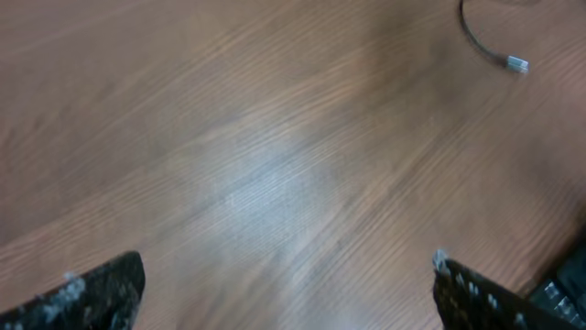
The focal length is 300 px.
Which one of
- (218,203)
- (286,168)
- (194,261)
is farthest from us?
(286,168)

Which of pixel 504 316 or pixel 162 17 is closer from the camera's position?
pixel 504 316

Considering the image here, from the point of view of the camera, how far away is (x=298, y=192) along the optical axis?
0.356 metres

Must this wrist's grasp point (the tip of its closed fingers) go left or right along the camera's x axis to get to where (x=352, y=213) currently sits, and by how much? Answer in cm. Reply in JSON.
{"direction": "right", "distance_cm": 7.1}

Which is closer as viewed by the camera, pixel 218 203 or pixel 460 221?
pixel 218 203

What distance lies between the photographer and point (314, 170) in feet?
1.201

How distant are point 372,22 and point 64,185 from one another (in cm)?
45.7

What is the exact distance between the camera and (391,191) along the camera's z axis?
37.0 centimetres

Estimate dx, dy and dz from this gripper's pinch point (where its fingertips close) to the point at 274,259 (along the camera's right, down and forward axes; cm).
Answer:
(-2.1, 7.1, 23.5)

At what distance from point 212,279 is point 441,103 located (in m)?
0.376

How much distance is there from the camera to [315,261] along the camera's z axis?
0.334 metres

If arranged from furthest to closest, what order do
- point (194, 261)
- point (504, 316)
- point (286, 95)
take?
point (286, 95)
point (194, 261)
point (504, 316)

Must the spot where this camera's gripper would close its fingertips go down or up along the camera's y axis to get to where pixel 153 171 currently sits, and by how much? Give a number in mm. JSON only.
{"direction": "up", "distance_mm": 26}

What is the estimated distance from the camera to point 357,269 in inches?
13.29

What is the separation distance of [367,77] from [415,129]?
0.320ft

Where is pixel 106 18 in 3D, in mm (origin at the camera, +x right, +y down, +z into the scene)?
(-251, -196, 395)

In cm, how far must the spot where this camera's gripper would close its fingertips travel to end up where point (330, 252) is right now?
25.6

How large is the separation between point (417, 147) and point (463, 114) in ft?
0.308

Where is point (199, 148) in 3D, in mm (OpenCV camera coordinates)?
(-114, -21, 357)

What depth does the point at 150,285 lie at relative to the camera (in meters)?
0.307

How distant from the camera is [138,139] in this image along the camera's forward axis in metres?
0.351

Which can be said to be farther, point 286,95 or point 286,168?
point 286,95

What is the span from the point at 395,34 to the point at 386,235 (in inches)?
11.71

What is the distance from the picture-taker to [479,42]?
18.11 inches

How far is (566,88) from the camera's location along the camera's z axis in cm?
45.4

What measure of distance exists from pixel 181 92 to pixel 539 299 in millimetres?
490

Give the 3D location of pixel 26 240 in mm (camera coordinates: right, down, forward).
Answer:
(-278, 78, 306)
